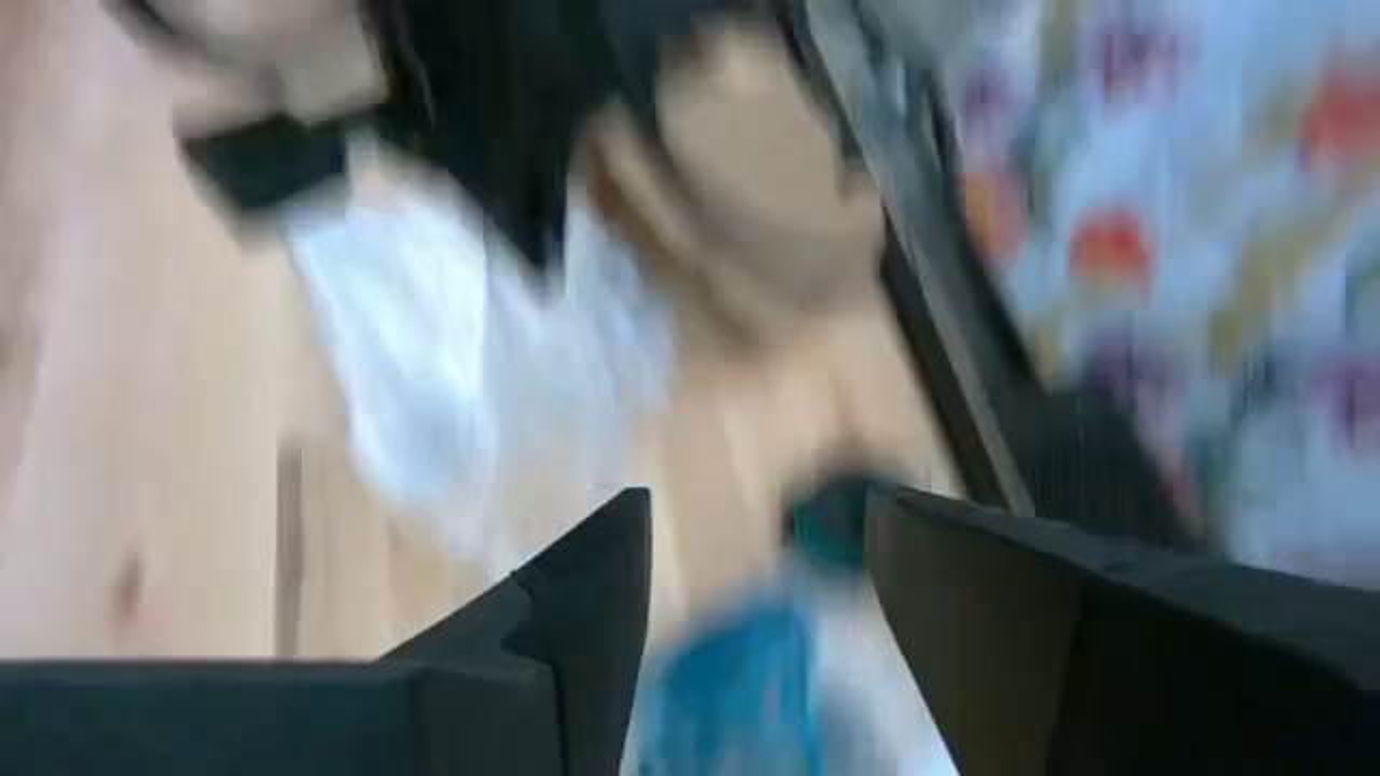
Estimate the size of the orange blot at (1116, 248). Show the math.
Actual span: about 12.0 cm
Edge pixels: (1070, 248), (1146, 248)
Apparent span = 1146 - 1070 = 76 px
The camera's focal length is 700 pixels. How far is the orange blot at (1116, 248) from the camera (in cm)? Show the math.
Depth = focal length * actual span / apparent span = 700 * 12.0 / 76 = 110.5 cm
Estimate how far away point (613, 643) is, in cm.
7.9
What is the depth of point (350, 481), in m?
0.31
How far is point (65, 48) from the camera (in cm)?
36.8
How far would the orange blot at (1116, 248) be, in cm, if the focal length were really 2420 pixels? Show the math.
Depth = focal length * actual span / apparent span = 2420 * 12.0 / 76 = 382.1 cm
